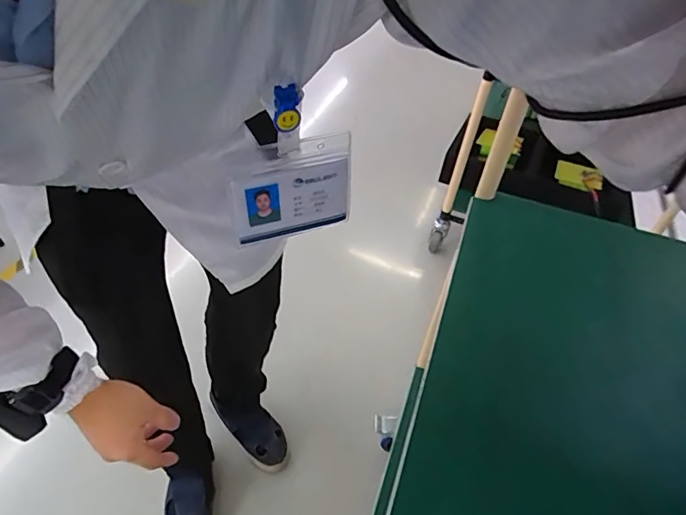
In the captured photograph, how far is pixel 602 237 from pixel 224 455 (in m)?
0.84

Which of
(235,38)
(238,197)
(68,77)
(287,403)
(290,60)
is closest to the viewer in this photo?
(68,77)

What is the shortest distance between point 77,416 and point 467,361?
1.411ft

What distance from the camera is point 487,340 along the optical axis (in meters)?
0.58

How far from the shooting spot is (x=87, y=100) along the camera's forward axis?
0.831 feet

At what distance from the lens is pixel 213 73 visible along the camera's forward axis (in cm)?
27.1

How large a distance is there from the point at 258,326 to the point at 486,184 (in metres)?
0.44

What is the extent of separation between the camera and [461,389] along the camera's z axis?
1.769 ft

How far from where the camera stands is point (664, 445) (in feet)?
1.64

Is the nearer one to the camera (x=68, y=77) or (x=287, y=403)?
(x=68, y=77)

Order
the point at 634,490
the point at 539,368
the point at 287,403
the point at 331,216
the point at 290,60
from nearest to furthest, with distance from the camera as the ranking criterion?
the point at 290,60 < the point at 331,216 < the point at 634,490 < the point at 539,368 < the point at 287,403

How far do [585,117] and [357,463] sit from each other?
1046 mm

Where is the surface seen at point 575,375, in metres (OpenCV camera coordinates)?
(0.265, 0.135, 0.557)

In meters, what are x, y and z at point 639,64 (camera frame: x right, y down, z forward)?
(0.138, -0.090, 0.230)

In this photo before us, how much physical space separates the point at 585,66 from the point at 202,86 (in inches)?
8.20

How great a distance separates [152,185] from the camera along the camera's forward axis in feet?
1.88

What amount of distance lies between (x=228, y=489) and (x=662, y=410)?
0.82 meters

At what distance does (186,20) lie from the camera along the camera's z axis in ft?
0.74

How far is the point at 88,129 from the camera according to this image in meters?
0.28

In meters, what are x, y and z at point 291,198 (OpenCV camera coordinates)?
(-0.040, -0.046, 0.360)

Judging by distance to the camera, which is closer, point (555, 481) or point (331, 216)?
point (331, 216)

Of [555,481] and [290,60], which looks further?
[555,481]

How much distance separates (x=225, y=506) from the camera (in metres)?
0.97
